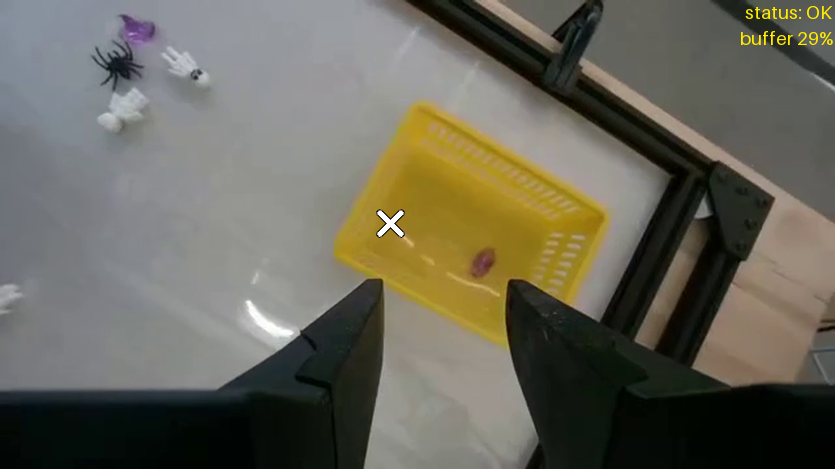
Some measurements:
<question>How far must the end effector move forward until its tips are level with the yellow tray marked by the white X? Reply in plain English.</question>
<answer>Along the tool axis, the yellow tray marked by the white X sits beyond the tool tip by 0.202 metres.</answer>
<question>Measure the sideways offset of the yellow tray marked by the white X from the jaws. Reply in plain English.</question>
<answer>I need to move sideways to line up with the yellow tray marked by the white X, and the move is 0.029 metres left.</answer>
